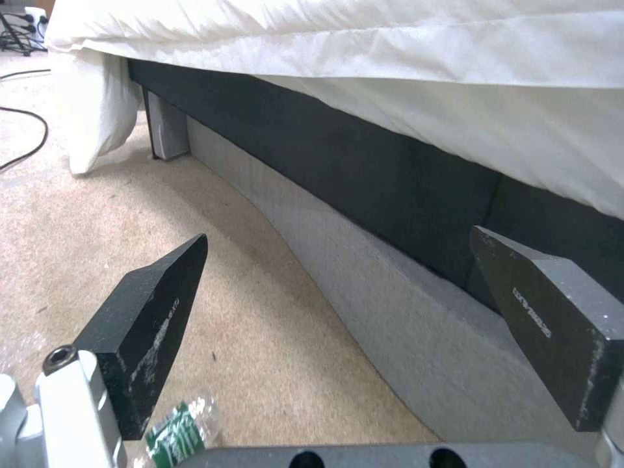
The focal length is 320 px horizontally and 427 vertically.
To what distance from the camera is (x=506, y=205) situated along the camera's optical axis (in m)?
0.312

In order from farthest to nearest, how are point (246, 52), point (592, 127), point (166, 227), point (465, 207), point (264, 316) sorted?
1. point (166, 227)
2. point (264, 316)
3. point (246, 52)
4. point (465, 207)
5. point (592, 127)

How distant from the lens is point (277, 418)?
486 mm

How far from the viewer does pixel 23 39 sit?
177.6 cm

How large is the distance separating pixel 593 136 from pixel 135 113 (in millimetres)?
1079

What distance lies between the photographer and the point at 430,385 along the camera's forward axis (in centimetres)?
44.1

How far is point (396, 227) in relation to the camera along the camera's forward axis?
1.462 feet

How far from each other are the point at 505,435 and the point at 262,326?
40.1 cm

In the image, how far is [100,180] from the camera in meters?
0.902

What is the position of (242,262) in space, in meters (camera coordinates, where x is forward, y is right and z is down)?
(0.715, -0.159, 0.052)

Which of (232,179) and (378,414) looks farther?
(232,179)

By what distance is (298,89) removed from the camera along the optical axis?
48.6cm

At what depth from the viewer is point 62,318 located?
1.859ft

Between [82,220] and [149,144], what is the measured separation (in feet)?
1.225

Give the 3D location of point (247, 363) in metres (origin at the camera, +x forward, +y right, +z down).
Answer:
(0.545, -0.113, 0.170)

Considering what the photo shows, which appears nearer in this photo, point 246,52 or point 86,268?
point 246,52

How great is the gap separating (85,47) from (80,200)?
29.1 cm
